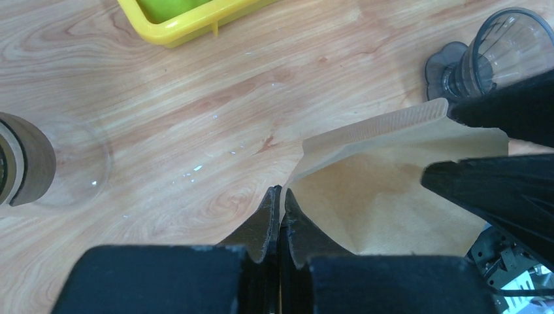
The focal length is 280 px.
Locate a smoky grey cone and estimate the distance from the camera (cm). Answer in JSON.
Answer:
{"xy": [503, 49], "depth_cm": 30.0}

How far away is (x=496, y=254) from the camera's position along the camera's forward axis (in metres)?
0.352

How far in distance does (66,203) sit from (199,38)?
0.654ft

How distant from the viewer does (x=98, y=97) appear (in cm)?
26.2

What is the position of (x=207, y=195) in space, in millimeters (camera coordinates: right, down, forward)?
(-75, 36, 284)

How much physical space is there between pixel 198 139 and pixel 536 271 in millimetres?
460

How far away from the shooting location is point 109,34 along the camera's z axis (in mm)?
264

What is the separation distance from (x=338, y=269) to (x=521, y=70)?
1.241 ft

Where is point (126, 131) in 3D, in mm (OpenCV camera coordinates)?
(-148, -27, 267)

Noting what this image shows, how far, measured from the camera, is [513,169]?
0.091 meters

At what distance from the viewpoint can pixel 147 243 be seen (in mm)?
271

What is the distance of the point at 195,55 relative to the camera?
281 millimetres

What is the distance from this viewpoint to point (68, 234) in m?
0.257

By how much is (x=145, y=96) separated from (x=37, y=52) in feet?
0.317

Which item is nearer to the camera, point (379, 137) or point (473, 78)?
point (379, 137)

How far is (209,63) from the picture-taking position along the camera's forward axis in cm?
28.4

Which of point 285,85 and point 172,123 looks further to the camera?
point 285,85

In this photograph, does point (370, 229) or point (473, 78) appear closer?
point (370, 229)
